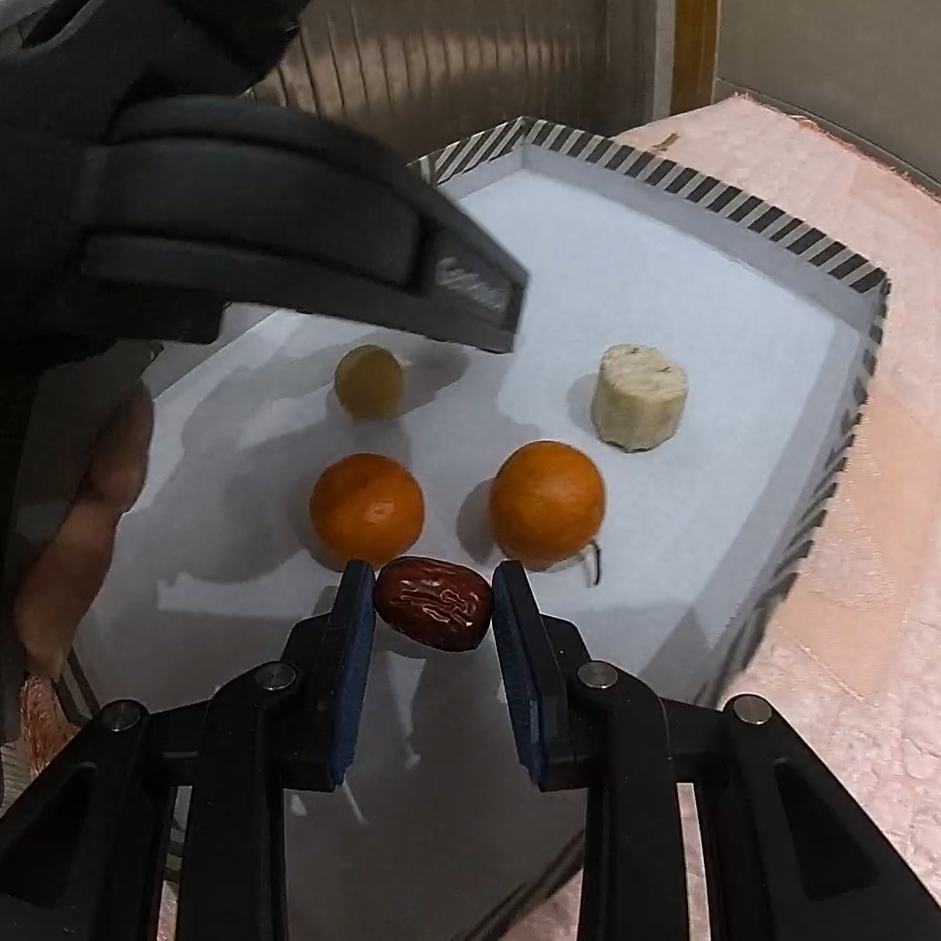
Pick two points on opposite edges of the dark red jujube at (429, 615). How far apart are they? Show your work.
True span ≈ 2.0 cm
Edge pixels: (423, 645), (442, 561)
Apparent span = √((442 - 423)² + (645 - 561)²) = 86 px
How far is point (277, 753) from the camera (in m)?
0.066
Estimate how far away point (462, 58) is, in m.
0.357
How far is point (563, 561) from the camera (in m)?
0.144
